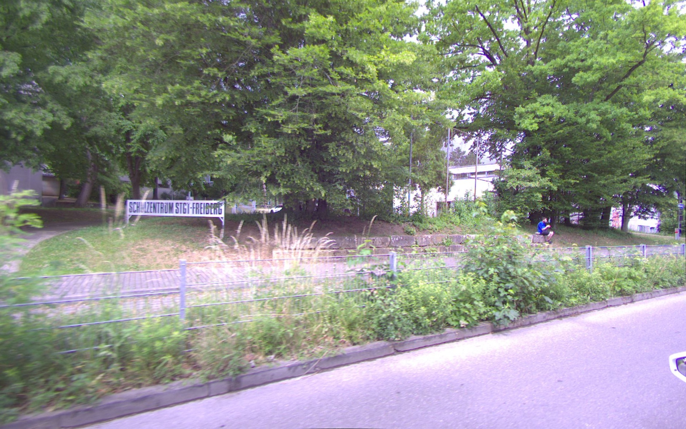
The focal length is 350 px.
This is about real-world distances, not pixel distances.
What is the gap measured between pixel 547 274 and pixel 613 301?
237cm

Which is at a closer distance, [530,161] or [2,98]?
[2,98]

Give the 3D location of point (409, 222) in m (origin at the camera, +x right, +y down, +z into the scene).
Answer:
(2.54, 0.22, 14.09)

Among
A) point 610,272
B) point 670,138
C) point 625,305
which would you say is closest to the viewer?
point 625,305

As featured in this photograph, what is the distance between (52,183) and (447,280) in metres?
48.6

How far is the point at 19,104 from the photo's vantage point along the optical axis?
32.7 ft

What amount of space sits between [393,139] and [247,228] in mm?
5461

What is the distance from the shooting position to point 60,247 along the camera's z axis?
947 centimetres

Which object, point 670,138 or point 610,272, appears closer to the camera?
point 610,272

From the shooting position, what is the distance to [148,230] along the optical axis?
11243mm

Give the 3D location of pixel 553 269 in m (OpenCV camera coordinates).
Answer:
(3.60, 0.86, 6.10)

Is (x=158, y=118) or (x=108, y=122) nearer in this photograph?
(x=158, y=118)

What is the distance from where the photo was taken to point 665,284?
26.5ft

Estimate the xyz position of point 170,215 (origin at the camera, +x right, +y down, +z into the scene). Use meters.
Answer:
(-7.14, -0.07, 14.35)

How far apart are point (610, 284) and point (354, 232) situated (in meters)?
7.30

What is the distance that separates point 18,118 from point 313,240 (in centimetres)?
873

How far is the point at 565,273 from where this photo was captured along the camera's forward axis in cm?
634

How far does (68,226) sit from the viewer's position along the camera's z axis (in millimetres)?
12287

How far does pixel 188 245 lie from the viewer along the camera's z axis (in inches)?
405

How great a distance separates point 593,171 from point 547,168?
2.14 metres

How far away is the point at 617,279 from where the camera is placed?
695 centimetres

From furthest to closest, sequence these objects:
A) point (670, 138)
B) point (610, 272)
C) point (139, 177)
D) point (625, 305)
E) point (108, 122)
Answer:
point (139, 177), point (670, 138), point (108, 122), point (610, 272), point (625, 305)

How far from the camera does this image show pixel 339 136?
37.5 feet
